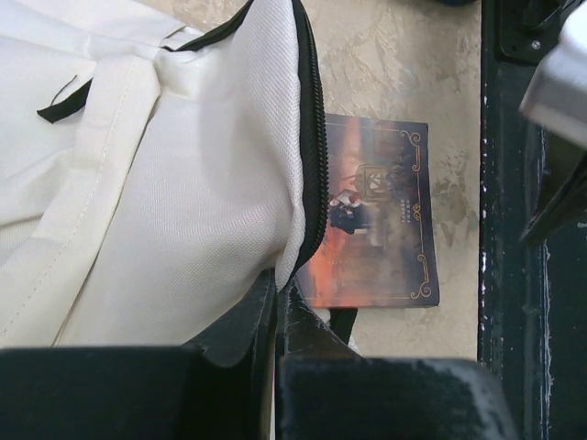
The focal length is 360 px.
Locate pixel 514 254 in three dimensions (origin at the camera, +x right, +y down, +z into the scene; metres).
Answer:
(0.197, 0.029, 0.325)

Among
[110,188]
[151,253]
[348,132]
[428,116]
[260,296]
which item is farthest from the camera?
[428,116]

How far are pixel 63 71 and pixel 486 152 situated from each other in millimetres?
361

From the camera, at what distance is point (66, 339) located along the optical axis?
0.718 feet

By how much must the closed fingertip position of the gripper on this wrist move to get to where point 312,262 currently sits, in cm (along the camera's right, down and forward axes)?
(1.7, 0.4, 10.5)

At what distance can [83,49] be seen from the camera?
0.266m

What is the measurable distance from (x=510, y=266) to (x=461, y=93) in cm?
17.1

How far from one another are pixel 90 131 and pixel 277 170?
163 mm

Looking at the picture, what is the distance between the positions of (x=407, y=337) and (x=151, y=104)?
0.266 m

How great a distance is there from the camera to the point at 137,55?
25.4cm

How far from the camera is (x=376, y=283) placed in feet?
0.849

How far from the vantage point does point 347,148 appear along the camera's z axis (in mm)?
281

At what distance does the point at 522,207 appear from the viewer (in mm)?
334

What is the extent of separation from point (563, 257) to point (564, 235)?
0.021 meters

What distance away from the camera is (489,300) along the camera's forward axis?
0.316 meters

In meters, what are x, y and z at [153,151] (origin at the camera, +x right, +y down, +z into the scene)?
(-0.092, -0.045, 0.226)

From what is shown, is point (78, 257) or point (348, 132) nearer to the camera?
point (78, 257)

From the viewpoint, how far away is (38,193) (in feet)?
0.757

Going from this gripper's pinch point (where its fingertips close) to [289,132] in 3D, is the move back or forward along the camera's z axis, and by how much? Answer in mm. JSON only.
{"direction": "back", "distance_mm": 25}

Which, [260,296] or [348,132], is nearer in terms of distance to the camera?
[260,296]

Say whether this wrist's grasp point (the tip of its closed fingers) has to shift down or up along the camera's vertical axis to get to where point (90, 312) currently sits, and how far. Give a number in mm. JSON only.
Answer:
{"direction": "down", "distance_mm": 30}

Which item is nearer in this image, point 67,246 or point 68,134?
point 67,246

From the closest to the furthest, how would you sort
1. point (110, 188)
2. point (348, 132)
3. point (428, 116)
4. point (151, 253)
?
1. point (151, 253)
2. point (110, 188)
3. point (348, 132)
4. point (428, 116)

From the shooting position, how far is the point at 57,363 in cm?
3.3

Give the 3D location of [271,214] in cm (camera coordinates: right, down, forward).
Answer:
(-1.1, -0.3, 13.6)

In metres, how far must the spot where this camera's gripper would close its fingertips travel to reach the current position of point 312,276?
0.106

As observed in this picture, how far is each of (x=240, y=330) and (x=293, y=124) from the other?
7.1 centimetres
